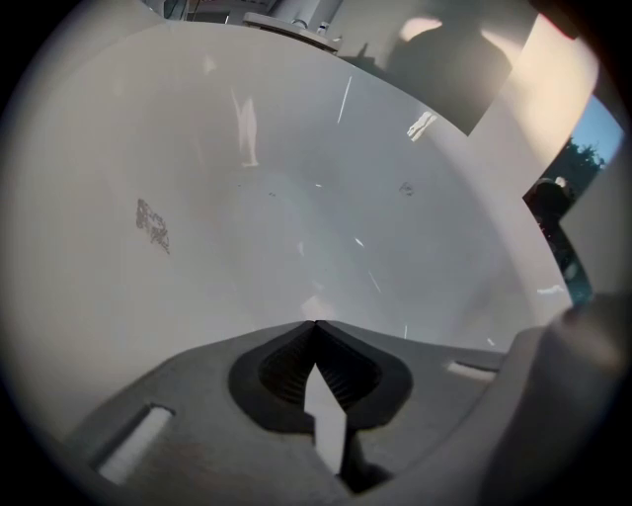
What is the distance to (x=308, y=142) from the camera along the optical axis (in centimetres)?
49.0

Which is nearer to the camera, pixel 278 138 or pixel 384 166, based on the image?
pixel 384 166

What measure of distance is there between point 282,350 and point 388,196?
17.65 inches

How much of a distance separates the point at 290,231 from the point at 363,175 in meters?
0.292

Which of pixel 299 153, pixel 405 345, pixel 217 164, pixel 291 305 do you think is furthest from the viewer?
pixel 299 153

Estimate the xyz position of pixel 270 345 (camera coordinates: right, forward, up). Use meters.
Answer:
(-0.023, 0.066, -0.049)

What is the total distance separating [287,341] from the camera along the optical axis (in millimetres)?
72

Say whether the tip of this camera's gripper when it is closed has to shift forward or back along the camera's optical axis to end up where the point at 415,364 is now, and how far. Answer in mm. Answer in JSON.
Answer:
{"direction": "back", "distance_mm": 64}

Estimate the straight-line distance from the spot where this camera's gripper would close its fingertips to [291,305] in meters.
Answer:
0.230

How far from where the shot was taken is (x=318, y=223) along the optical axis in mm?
455

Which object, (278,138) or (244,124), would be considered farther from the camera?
(278,138)

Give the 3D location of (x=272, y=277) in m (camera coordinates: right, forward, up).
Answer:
(-0.102, 0.339, -0.064)

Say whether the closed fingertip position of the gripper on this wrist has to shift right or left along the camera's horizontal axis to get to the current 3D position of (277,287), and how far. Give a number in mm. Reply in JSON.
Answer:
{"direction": "left", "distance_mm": 95}

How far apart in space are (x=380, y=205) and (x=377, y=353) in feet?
1.407

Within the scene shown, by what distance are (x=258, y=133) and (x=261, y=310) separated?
56.4 centimetres

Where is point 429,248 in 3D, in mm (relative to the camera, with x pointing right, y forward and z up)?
(296, 333, 4)

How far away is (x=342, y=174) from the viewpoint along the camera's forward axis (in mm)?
482

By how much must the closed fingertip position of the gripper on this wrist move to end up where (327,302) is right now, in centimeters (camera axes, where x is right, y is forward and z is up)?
(2.0, 23.4, -7.4)

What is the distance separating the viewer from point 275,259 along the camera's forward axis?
1.191 feet

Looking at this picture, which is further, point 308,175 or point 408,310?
point 308,175

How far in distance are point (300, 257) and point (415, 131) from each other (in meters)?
0.478

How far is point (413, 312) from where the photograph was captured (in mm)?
348

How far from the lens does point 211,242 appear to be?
323mm

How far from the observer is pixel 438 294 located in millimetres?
317

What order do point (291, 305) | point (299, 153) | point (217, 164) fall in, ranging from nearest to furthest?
point (291, 305) < point (217, 164) < point (299, 153)

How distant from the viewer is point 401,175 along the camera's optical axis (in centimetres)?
35.6

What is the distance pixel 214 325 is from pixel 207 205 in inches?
12.48
